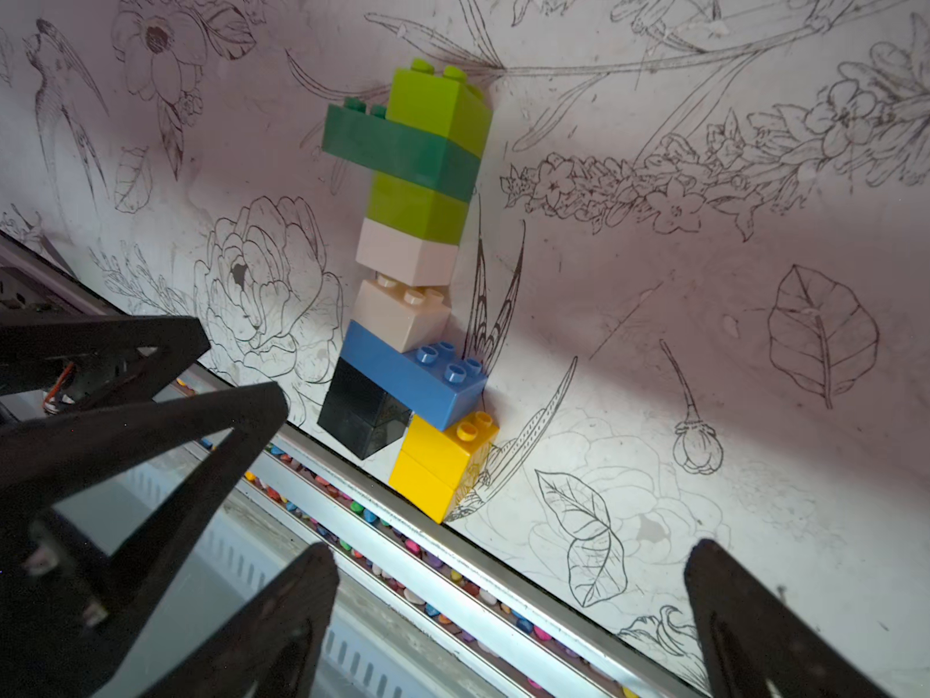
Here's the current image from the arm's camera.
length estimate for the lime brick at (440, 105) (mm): 43
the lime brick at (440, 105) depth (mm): 155
